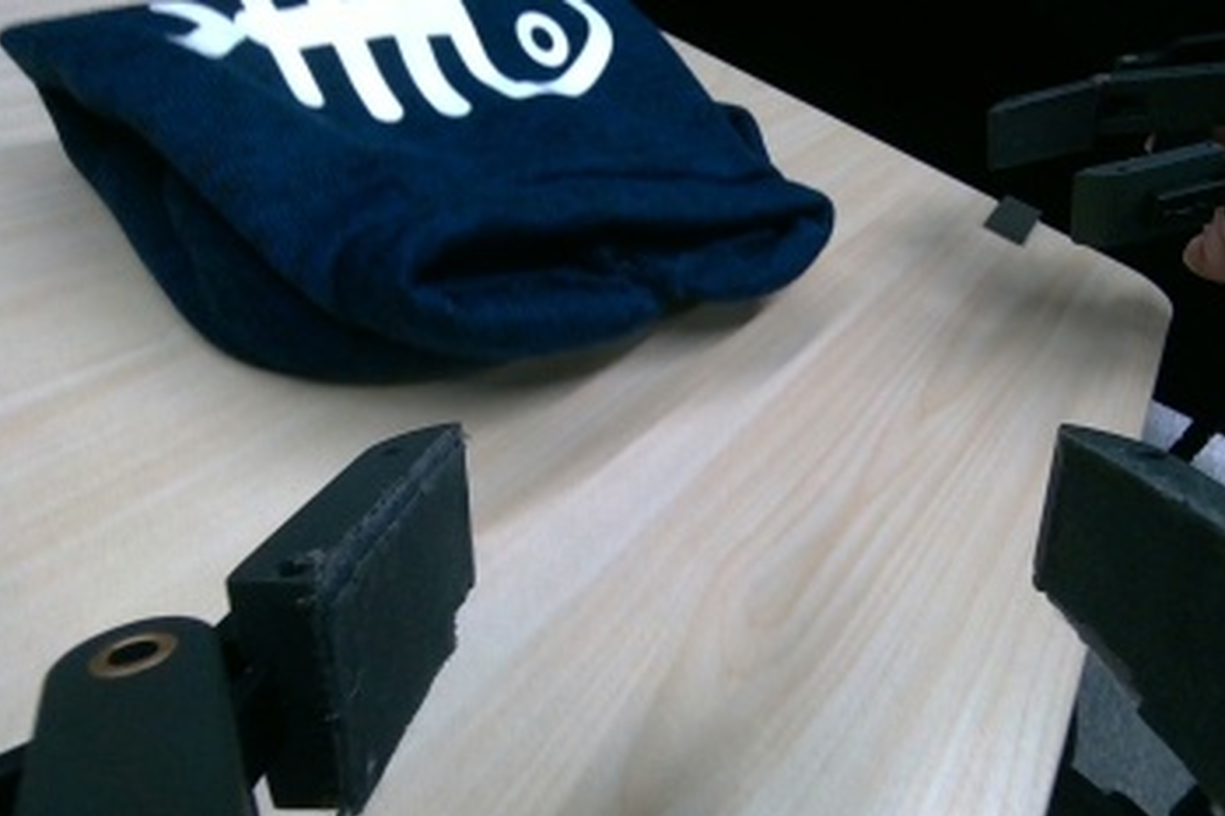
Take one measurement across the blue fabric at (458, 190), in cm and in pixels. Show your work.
Actual size ≈ 20.7 cm
Edges: (99, 190), (817, 190)
Apparent size = 817 - 99 = 718 px
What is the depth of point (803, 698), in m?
0.164
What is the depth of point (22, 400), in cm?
16.7
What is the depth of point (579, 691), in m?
0.153
